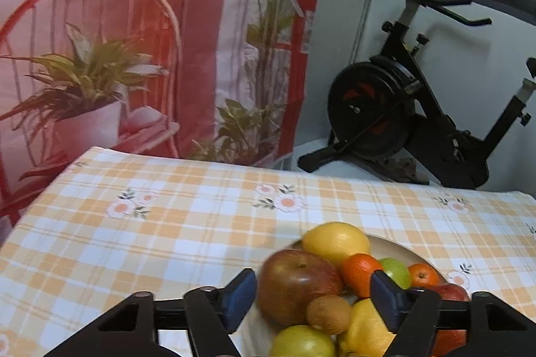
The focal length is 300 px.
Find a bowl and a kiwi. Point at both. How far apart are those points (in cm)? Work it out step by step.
Bowl: pixel (393, 246), depth ~ 30.2 cm
Kiwi: pixel (329, 314), depth ~ 18.3 cm
Gap in the image plane ~ 8.0 cm
Depth gap = 30.2 - 18.3 = 11.9 cm
Total distance = sqrt(gap in the image plane**2 + depth gap**2) = sqrt(8.0**2 + 11.9**2) = 14.3 cm
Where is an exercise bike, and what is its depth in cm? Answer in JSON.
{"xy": [417, 115], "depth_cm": 119.7}
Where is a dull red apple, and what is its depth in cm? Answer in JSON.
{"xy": [298, 290], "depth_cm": 20.2}
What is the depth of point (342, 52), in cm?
144.6
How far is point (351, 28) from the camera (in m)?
1.388
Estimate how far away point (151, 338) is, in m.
0.065
